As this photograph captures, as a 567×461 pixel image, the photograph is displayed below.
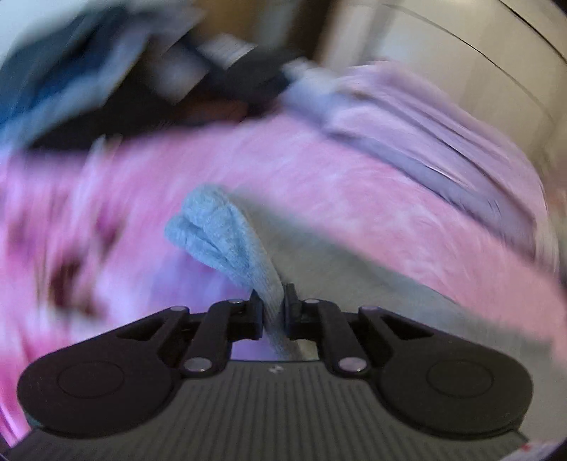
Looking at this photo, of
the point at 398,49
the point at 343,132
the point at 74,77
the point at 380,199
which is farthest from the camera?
the point at 398,49

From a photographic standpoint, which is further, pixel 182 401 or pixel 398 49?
pixel 398 49

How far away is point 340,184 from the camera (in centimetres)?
47.0

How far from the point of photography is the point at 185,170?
34.9 cm

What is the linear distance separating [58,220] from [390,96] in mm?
680

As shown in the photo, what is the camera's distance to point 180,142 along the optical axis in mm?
394

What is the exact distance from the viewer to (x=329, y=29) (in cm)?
149.8

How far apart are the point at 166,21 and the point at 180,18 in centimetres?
2.0

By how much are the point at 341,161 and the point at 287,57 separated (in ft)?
1.297

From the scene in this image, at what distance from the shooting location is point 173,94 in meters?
0.335

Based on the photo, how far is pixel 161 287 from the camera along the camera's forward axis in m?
0.200

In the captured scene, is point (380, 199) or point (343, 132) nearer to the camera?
point (380, 199)

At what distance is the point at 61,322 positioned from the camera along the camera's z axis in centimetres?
14.0

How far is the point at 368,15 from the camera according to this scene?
1333 mm

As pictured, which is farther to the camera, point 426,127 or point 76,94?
point 426,127

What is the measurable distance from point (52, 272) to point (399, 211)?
522 millimetres

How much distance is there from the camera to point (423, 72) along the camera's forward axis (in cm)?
143.7

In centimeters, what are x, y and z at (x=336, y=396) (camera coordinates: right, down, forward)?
(1.3, 3.8, 5.1)

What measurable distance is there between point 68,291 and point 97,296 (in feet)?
0.094

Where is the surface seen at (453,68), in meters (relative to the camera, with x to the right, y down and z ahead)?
(1.252, -1.149, 1.321)

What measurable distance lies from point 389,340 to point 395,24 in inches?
82.81

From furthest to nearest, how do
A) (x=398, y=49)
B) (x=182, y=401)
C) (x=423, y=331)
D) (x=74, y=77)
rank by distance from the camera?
(x=398, y=49) → (x=74, y=77) → (x=423, y=331) → (x=182, y=401)

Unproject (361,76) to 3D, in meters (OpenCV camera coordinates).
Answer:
(0.193, -0.350, 0.516)
